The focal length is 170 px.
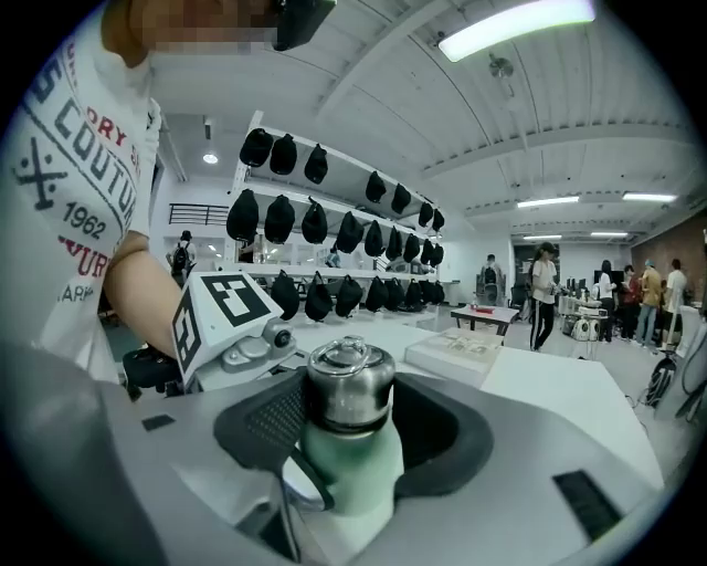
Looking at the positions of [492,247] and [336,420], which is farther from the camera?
[492,247]

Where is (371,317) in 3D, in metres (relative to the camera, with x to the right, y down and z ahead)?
(0.152, 0.242, 1.376)

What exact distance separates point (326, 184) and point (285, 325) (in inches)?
60.94

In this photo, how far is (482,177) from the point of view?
2.236m

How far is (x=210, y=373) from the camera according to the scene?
8.8cm

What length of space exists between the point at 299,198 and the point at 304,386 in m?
0.999

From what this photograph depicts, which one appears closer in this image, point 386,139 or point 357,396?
point 357,396

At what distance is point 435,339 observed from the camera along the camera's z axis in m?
0.391

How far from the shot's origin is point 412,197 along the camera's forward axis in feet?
4.900

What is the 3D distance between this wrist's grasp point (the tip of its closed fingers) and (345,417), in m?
0.032

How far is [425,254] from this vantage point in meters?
1.599

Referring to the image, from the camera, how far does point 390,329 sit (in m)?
0.627

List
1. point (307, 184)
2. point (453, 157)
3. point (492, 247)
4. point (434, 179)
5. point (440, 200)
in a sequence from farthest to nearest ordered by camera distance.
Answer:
point (492, 247) → point (440, 200) → point (434, 179) → point (453, 157) → point (307, 184)

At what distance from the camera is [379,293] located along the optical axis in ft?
3.731

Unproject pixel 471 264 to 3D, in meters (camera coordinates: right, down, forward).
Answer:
(3.548, -0.730, 4.411)

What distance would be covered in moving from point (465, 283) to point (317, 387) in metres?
5.683

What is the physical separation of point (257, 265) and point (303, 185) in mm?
1008

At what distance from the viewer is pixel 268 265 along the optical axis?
0.805 m

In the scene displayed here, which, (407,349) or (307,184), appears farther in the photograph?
(307,184)

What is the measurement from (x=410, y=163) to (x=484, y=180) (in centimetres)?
152.4

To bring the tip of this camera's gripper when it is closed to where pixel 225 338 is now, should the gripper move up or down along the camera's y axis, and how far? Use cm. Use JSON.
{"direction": "up", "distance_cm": 2.0}

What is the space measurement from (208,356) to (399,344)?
1.544ft

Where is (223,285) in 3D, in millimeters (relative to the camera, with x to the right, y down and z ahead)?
(-109, -3, 119)

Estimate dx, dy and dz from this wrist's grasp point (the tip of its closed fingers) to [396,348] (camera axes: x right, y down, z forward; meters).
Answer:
(0.125, 0.113, 0.334)

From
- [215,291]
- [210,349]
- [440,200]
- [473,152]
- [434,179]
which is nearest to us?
[210,349]

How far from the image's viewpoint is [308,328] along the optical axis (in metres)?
0.994

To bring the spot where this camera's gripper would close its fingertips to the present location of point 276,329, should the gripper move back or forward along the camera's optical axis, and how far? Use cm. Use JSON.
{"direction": "forward", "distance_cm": 2.7}
